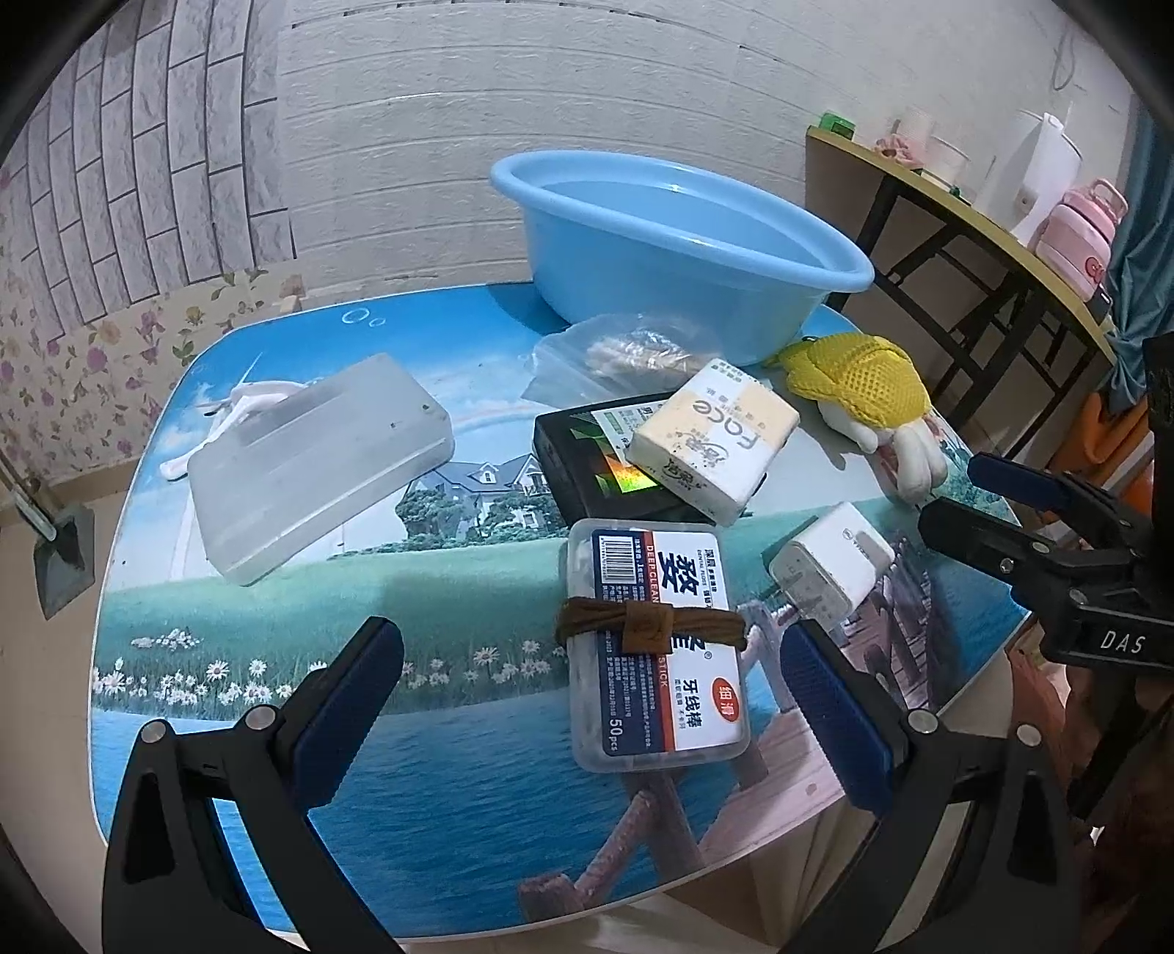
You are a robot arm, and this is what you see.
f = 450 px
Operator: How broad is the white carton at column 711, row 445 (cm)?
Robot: 4.6 cm
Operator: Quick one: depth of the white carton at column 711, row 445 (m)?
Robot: 0.159 m
